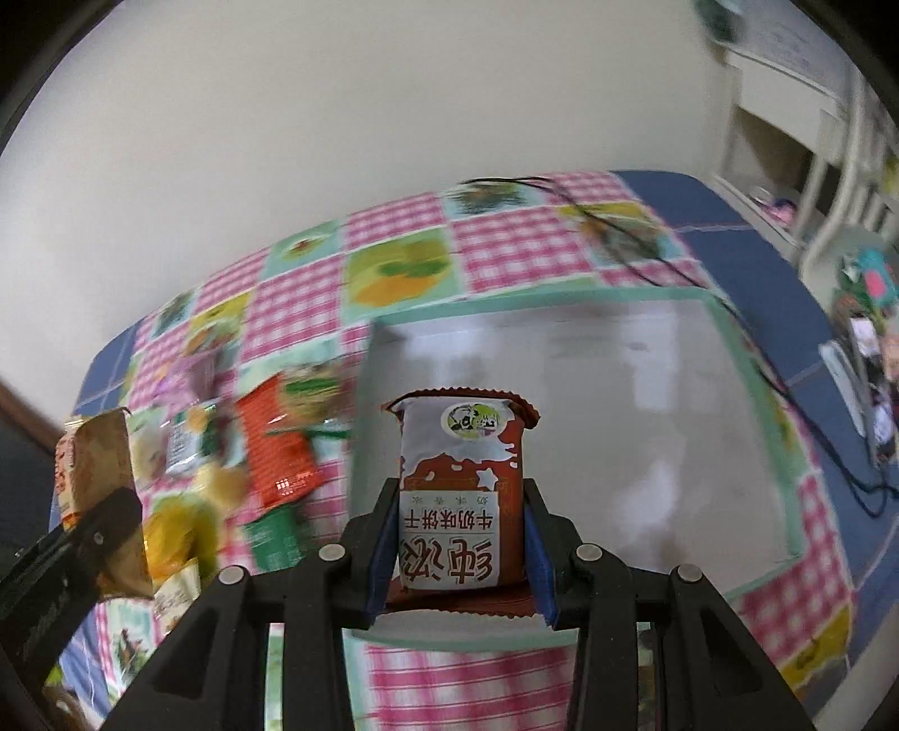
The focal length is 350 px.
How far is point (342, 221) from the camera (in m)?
0.396
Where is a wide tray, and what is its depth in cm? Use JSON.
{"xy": [753, 394], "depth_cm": 19.0}
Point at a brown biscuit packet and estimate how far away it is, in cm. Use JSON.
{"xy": [461, 456], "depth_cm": 10.6}
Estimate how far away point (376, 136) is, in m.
0.337
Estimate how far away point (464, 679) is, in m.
0.152
